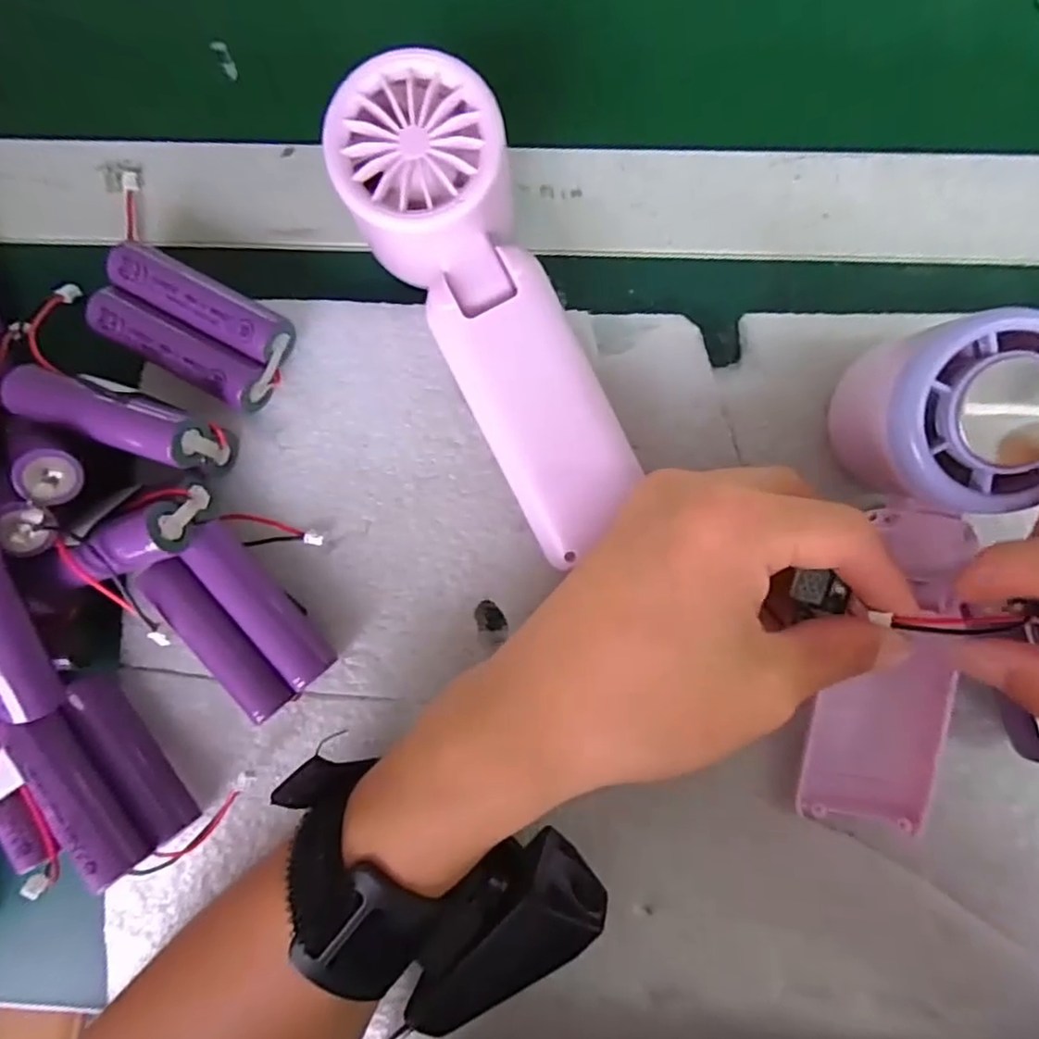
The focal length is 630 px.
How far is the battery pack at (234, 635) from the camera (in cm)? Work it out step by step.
Opposite edges: (178, 554), (300, 692)
Actual size ≈ 6.6 cm
Size in the image = √((300 − 178)² + (692 − 554)²) = 184 px
Distance from the camera = focal length × actual size ÷ size in the image = 630 × 6.6 ÷ 184 = 22.6 cm
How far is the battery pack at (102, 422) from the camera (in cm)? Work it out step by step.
Opposite edges: (0, 381), (232, 458)
Actual size ≈ 8.5 cm
Size in the image = √((232 − 0)² + (458 − 381)²) = 244 px
Distance from the camera = focal length × actual size ÷ size in the image = 630 × 8.5 ÷ 244 = 21.9 cm
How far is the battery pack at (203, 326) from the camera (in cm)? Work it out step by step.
Opposite edges: (97, 289), (277, 382)
Actual size ≈ 7.3 cm
Size in the image = √((277 − 97)² + (382 − 289)²) = 203 px
Distance from the camera = focal length × actual size ÷ size in the image = 630 × 7.3 ÷ 203 = 22.7 cm
